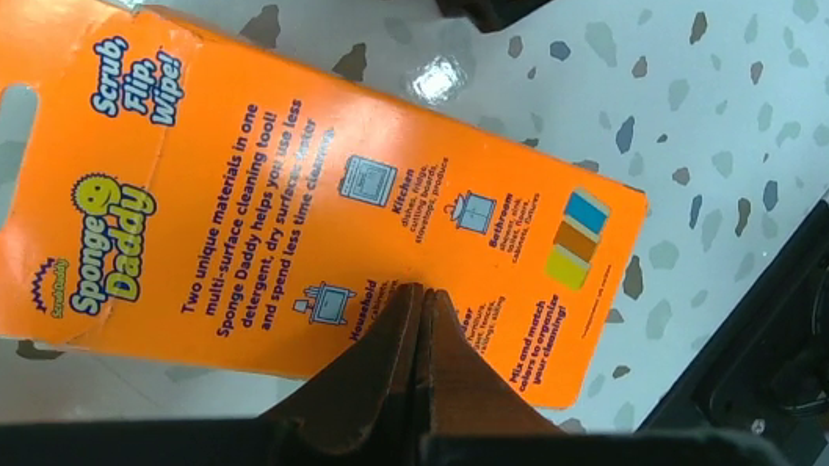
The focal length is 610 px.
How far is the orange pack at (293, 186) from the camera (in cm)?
13.4
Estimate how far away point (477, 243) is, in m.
0.153
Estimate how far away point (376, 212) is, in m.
0.141
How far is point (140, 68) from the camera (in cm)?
11.6
